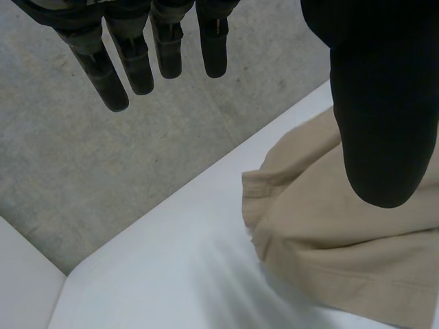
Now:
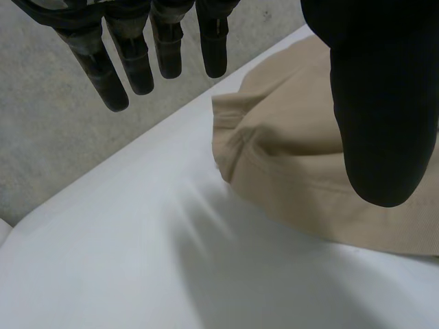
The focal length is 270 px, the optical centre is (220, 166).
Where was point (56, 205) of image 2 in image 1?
[105, 257]
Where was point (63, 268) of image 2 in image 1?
[121, 318]
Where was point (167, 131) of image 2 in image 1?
[199, 190]
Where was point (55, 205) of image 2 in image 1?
[104, 257]
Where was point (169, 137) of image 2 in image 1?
[201, 196]
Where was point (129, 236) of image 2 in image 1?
[176, 290]
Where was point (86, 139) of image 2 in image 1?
[129, 197]
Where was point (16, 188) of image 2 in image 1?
[71, 241]
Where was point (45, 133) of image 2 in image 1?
[97, 194]
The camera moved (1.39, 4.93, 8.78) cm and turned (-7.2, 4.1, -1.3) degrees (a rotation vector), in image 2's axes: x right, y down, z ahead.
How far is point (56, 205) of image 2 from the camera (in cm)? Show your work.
Same point in image 1: (105, 257)
Lens distortion: small
Without the rotation = (105, 257) rotated by (7.2, -4.1, 1.3) degrees = (84, 220)
Disparity in x = 84 - 56 = 28 px
Pixels from centre = 84 - 220 = -136 px
Depth = (focal length * move right - pixels from centre * move ahead) / disparity = (270 * 1.39 - (-136) * 8.78) / 28 = (375.3 - (-1194.08)) / 28 = 1569.38 / 28 = 56.0 cm
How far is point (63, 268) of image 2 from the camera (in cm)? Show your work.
Same point in image 1: (121, 318)
Lens distortion: small
Without the rotation = (121, 318) rotated by (7.2, -4.1, 1.3) degrees = (102, 277)
Disparity in x = 102 - 63 = 39 px
Pixels from centre = 102 - 220 = -118 px
Depth = (focal length * move right - pixels from centre * move ahead) / disparity = (270 * 1.39 - (-118) * 8.78) / 39 = (375.3 - (-1036.04)) / 39 = 1411.34 / 39 = 36.2 cm
